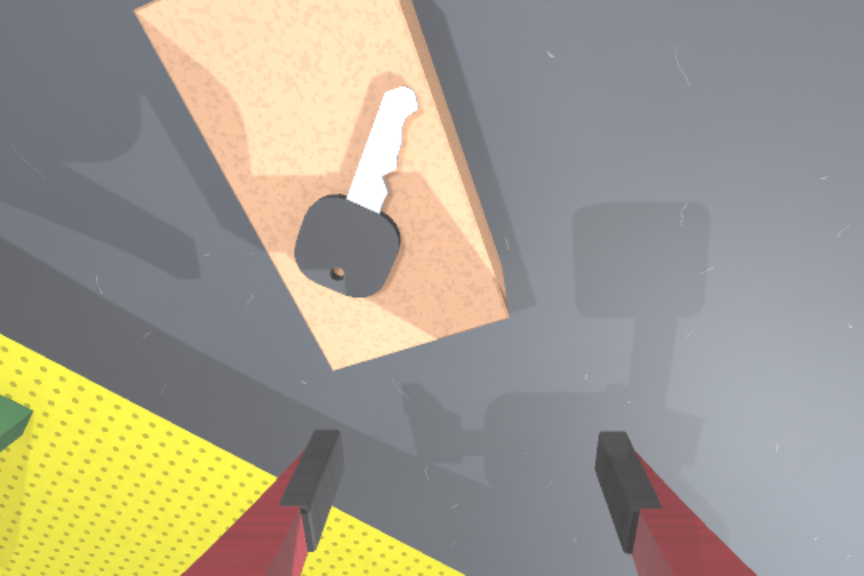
To center the gripper's aim on the box at (309, 141), which vertical direction in the camera picture? Answer: up
What's the offset between my fingertips and the key at (359, 215), per axis of my own frame? Answer: left by 1.1 inches, up by 2.8 inches, forward by 0.2 inches
How far forward is the box at (309, 141), measured from the fingertips along where the gripper points? Answer: approximately 0.3 inches
Does the direction the gripper faces take it within 2 inches of the point at (509, 154)? Answer: no
For the box at (309, 141), what's the left/right correction for the gripper? Answer: left by 1.6 inches
What's the camera depth reading for the point at (509, 154)? Answer: approximately 6.1 inches
